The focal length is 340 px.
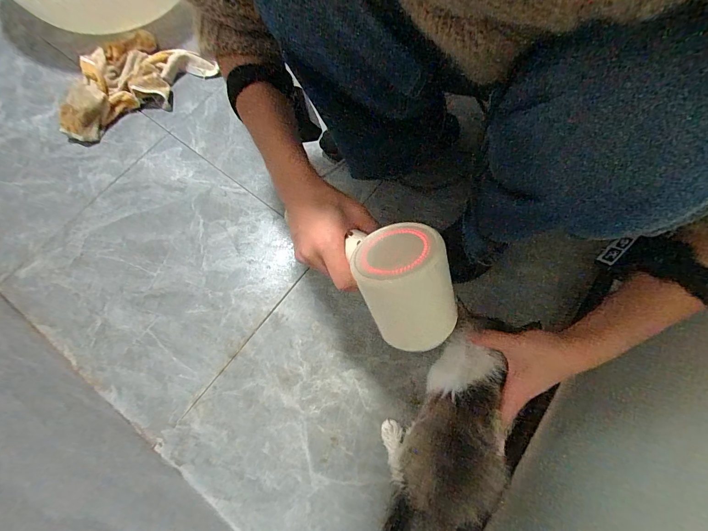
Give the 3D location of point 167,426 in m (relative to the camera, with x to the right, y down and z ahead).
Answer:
(-0.275, 0.239, 0.498)

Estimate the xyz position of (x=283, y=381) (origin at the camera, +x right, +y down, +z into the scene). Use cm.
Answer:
(-10.9, 18.0, 51.9)

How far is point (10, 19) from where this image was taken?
2.239 ft

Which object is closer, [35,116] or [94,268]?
[94,268]

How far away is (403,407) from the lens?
1.641 feet

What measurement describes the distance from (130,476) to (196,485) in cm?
9.6

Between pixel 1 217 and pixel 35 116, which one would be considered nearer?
pixel 1 217

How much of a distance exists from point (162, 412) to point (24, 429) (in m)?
0.156

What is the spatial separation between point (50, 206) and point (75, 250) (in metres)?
0.099

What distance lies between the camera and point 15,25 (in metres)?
0.681

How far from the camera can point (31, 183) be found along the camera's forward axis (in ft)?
1.953

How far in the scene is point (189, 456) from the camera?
48.7cm

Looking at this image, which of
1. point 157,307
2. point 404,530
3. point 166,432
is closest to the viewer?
point 404,530

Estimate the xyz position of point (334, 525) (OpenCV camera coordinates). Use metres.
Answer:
(-0.027, 0.355, 0.459)

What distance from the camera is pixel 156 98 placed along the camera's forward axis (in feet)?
2.164

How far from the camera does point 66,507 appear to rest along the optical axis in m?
0.322

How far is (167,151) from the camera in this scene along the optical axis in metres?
0.633

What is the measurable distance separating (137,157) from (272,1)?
0.459 m

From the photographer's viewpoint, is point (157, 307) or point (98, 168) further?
point (98, 168)

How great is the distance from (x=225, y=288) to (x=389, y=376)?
0.301 metres

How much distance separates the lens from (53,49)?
0.687 m

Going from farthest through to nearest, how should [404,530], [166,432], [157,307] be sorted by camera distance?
[157,307], [166,432], [404,530]

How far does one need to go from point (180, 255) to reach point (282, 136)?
0.339 m
